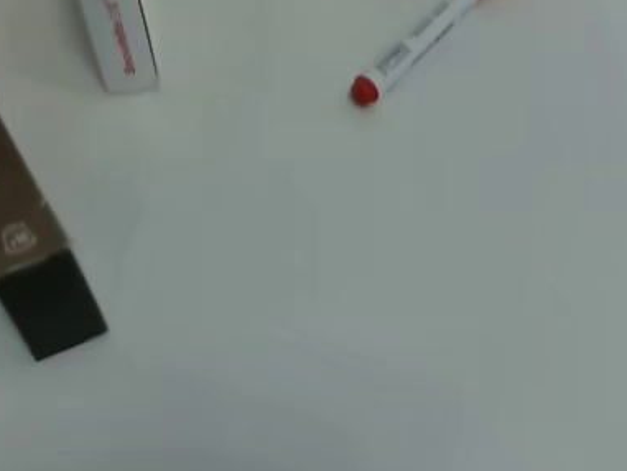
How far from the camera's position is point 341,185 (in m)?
0.42

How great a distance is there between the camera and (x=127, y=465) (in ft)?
1.11

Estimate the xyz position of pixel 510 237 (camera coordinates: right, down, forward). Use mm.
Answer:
(79, 1, 396)

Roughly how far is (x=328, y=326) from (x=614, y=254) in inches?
4.62

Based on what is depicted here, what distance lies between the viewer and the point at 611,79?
0.46 meters

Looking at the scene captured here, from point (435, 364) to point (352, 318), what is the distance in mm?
37

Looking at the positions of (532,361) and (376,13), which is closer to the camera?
(532,361)

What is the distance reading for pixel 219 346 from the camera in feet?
1.21

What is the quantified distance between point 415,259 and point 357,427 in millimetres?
80

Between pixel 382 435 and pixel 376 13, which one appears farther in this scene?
pixel 376 13

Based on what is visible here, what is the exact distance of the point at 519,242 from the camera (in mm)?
393

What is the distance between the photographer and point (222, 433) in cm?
34.3

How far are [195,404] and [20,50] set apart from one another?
0.22 meters

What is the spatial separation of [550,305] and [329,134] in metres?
0.13

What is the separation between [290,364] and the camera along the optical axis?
0.36 meters

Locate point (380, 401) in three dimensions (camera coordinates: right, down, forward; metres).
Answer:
(0.024, 0.059, 0.349)

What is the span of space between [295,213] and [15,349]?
0.12m

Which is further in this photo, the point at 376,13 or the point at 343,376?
the point at 376,13

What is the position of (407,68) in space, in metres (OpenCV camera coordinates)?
(0.044, -0.077, 0.464)

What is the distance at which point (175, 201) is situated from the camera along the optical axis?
0.42 m

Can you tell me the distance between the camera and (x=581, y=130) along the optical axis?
43.4 centimetres
